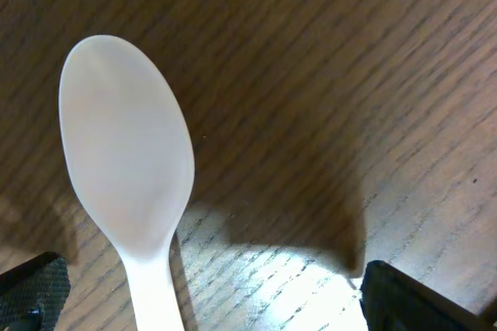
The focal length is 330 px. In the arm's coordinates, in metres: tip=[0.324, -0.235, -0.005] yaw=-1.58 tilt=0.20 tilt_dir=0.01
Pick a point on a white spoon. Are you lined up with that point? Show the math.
White spoon: pixel (127, 147)
Where the gripper would land: (211, 268)
Gap right in the picture: about -0.023 m
Gap up in the picture: about 0.039 m
Picture right, in the arm's axes = (cos(yaw), sin(yaw)) = (cos(-1.58), sin(-1.58)) = (-0.009, -1.000)
Picture up, in the arm's axes = (-sin(yaw), cos(yaw)) = (1.000, -0.009)
Move = gap right * picture right + gap up * picture up = -0.023 * (-0.009, -1.000) + 0.039 * (1.000, -0.009) = (0.039, 0.023) m
Target = tip + move = (0.324, -0.235) + (0.039, 0.023) = (0.363, -0.212) m
Distance to move = sqrt(0.039^2 + 0.023^2) = 0.045 m
Lined up (within 0.02 m)? 0.045 >= 0.02, so no
